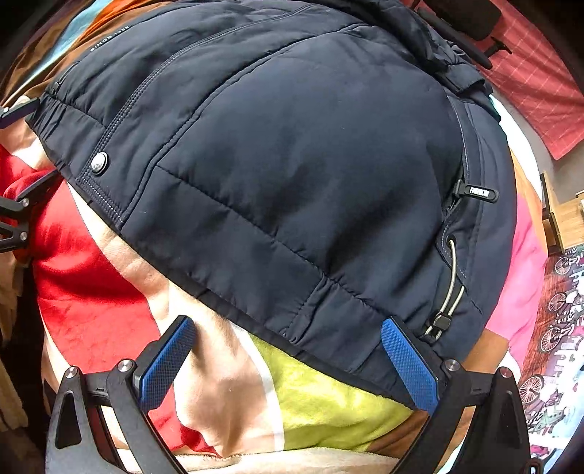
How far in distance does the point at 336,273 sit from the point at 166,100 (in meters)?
0.143

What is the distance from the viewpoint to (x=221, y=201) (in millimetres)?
104

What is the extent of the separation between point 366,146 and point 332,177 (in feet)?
0.089

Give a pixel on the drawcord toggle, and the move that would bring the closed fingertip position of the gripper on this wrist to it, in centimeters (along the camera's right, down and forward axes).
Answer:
(440,321), offset (9.3, 0.6, -1.8)

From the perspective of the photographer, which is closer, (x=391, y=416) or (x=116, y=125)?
(x=116, y=125)

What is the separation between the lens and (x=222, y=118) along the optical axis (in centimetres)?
9.6

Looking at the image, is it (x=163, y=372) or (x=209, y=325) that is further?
(x=209, y=325)

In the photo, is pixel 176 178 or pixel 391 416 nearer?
pixel 176 178

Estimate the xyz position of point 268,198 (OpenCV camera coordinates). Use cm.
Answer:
(-0.9, -2.6, 10.4)

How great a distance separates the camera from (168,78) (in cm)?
9.3

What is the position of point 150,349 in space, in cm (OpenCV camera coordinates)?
(-6.0, 4.2, 7.7)

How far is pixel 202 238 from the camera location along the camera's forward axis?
0.105m

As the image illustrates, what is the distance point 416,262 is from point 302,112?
105mm

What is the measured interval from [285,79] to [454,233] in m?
0.143

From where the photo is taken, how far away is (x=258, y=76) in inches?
3.82

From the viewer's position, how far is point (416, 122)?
0.355 ft

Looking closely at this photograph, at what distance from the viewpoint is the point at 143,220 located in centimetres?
9.5

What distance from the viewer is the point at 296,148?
0.102 metres
